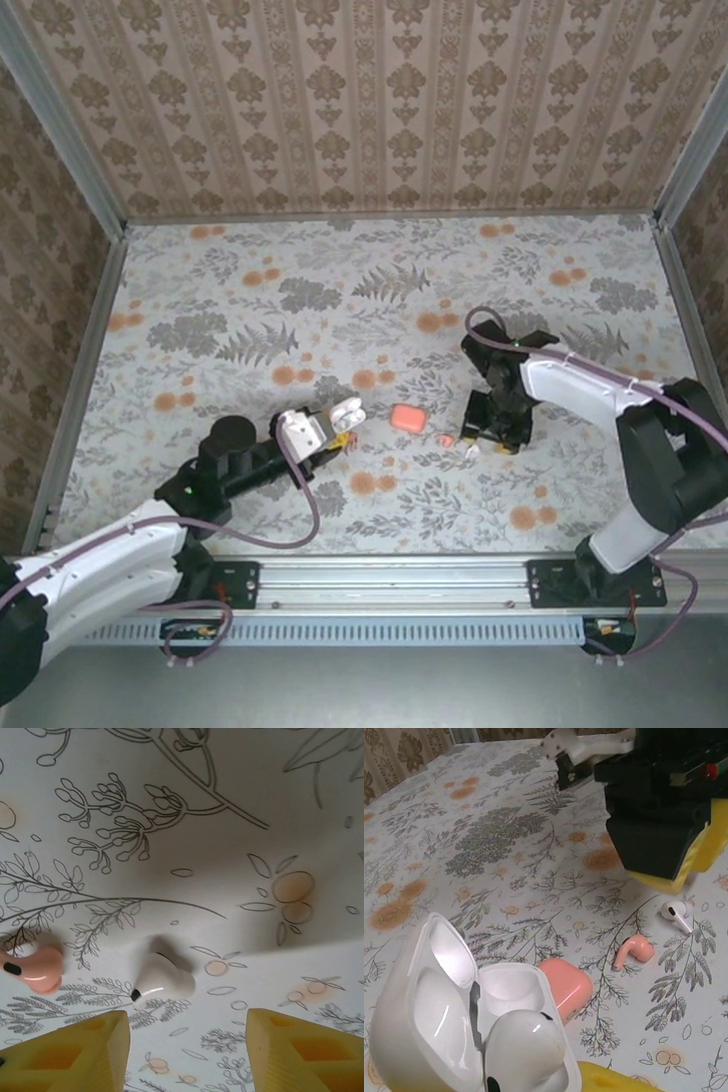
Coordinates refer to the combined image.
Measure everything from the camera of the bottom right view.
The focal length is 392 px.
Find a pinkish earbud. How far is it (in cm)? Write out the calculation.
Position in the image: (633, 950)
Endpoints: (613, 962), (650, 943)
Size in the image = √((650 − 613)² + (962 − 943)²) = 42 px
Real size ≈ 3.0 cm
Distance = focal length × real size ÷ size in the image = 392 × 3.0 ÷ 42 = 28.0 cm
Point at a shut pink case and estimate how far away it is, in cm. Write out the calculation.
Position in the image: (565, 985)
Endpoints: (558, 958), (580, 1009)
Size in the image = √((580 − 558)² + (1009 − 958)²) = 56 px
Real size ≈ 3.9 cm
Distance = focal length × real size ÷ size in the image = 392 × 3.9 ÷ 56 = 27.3 cm
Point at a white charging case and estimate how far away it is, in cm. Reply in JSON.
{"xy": [424, 1045], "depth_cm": 6.0}
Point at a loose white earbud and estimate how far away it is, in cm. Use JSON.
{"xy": [677, 913], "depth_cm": 29.3}
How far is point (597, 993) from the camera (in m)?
0.27
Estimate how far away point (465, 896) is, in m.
0.39
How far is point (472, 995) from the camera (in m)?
0.09
